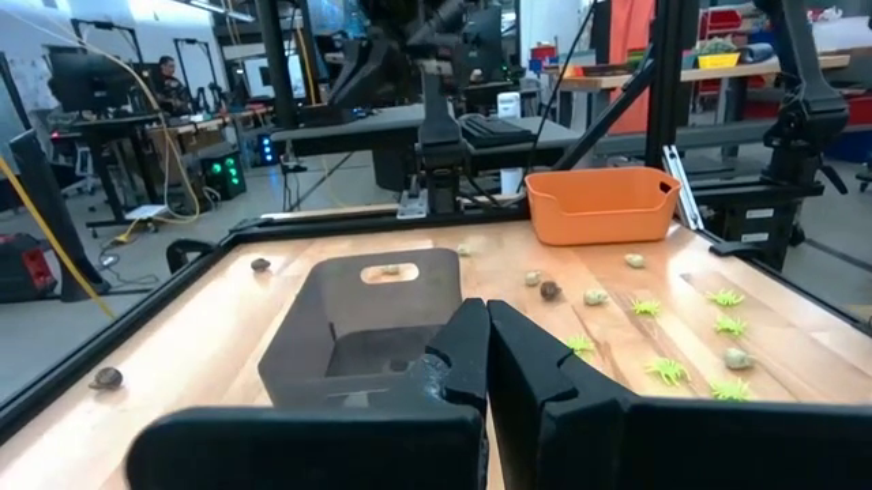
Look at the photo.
teleop here, will the orange tray fit between the pads at 8.9 cm open? Write 1 for yes and 0 for no. -> 0
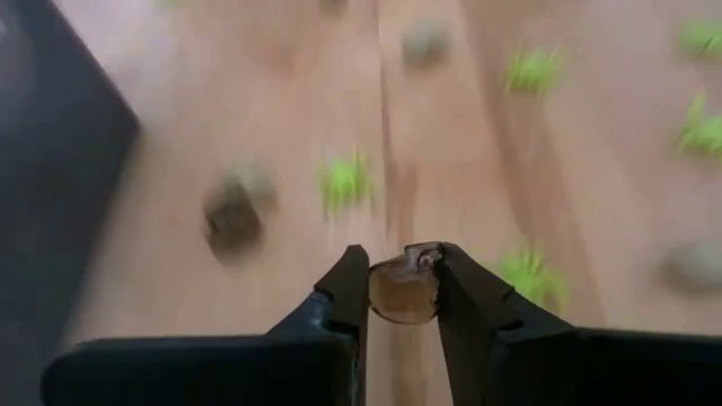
teleop here, will the green spider seen at (344, 175) fit between the pads at 1 cm open? Write 1 for yes and 0 for no. -> 0
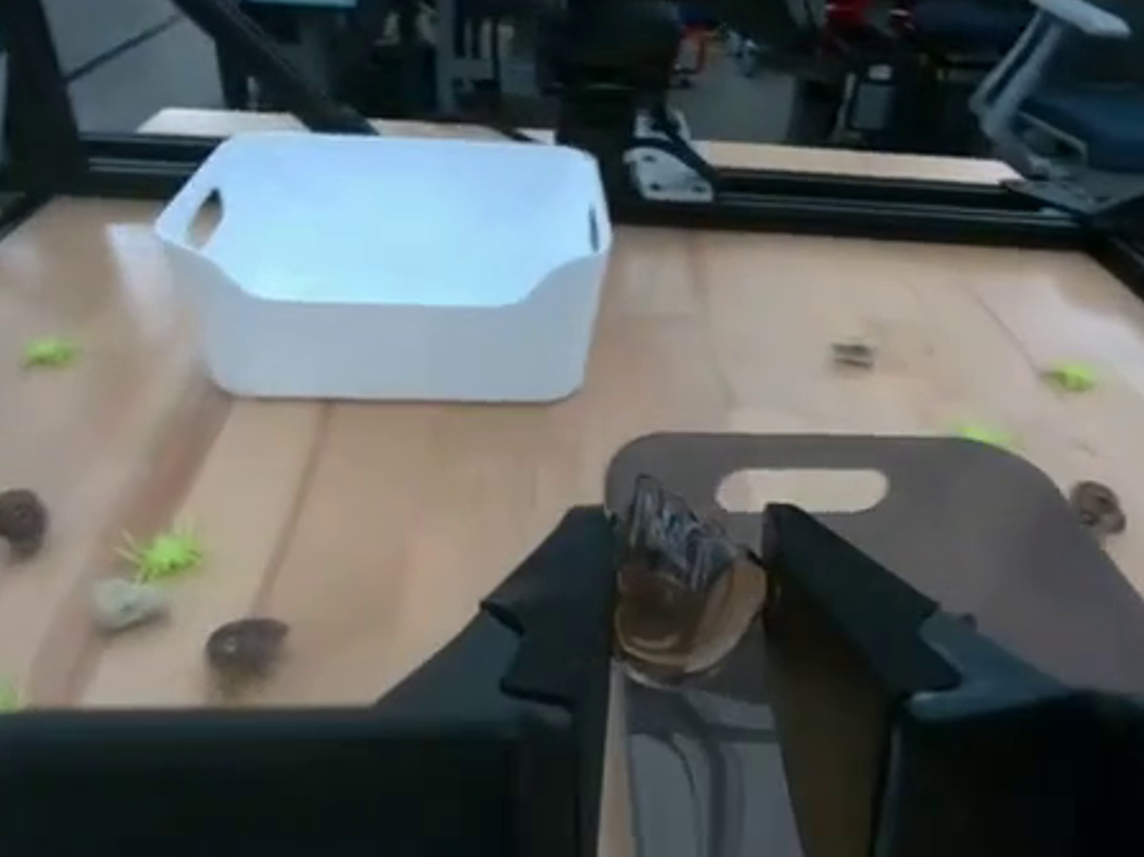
teleop here, will the white tray fit between the pads at 50 cm open? Write 1 for yes and 0 for no. -> 1
